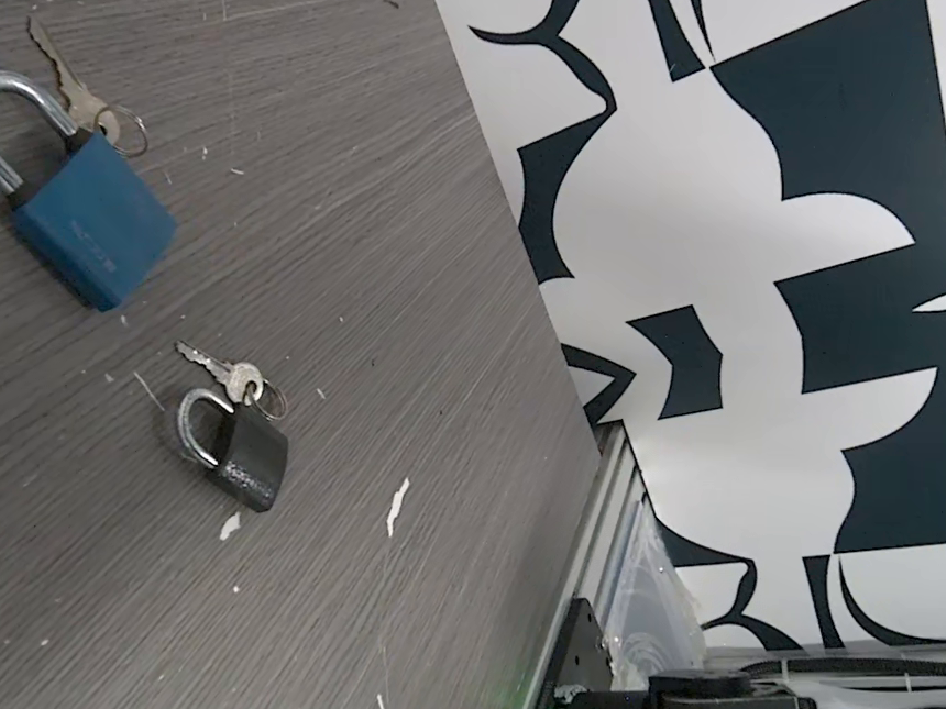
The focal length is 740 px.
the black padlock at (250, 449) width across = 3.2 centimeters
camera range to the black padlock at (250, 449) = 28.6 centimeters
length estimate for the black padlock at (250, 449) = 4.9 centimeters
